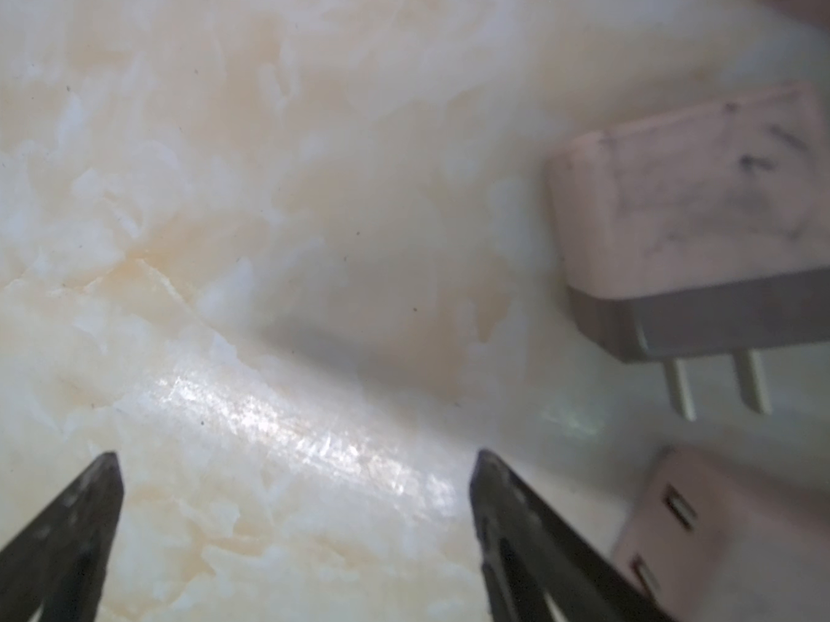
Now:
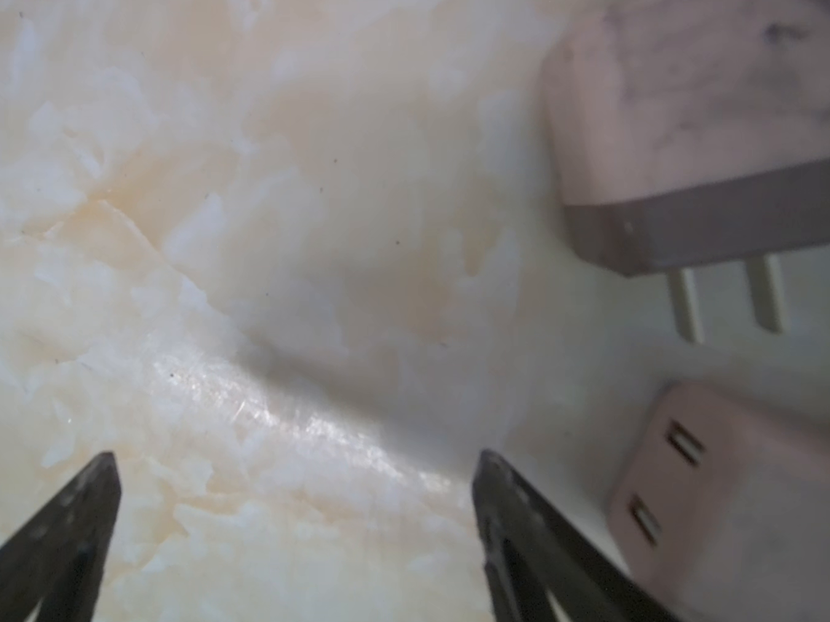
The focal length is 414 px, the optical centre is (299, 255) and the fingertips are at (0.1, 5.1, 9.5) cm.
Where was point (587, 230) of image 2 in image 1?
[589, 314]
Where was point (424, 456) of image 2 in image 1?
[439, 507]
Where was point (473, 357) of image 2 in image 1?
[485, 416]
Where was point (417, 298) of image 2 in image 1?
[433, 360]
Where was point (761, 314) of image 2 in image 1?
[746, 396]
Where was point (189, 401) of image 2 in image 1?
[218, 447]
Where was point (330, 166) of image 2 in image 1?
[353, 238]
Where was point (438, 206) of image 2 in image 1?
[452, 279]
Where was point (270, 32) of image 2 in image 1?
[299, 115]
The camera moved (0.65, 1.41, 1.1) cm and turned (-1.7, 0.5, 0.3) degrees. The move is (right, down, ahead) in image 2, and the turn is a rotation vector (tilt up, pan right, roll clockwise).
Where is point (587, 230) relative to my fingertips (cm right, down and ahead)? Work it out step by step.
In image 1: (589, 314)
Lens distortion: small, but non-square pixels can throw off triangulation
Depth by eye ≈ 8.3 cm
Right of the camera = (x − centre x) × depth / focal length = (587 − 299) × 8.3 / 414 = 5.8 cm
Down from the camera = (y − centre y) × depth / focal length = (230 − 255) × 8.3 / 414 = -0.5 cm
From the fingertips = (right, down, depth) − fingertips = (5.8, -0.5, 8.3) − (0.1, 5.1, 9.5) = (5.7, -5.6, -1.2) cm
Between the fingers? no
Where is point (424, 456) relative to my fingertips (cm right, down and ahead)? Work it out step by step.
In image 1: (439, 507)
Lens distortion: small, but non-square pixels can throw off triangulation
Depth by eye ≈ 11.3 cm
Right of the camera ≈ 3.4 cm
Down from the camera ≈ 5.1 cm
From the fingertips = (right, down, depth) − fingertips = (3.4, 5.1, 11.3) − (0.1, 5.1, 9.5) = (3.3, 0.0, 1.8) cm
Between the fingers? no
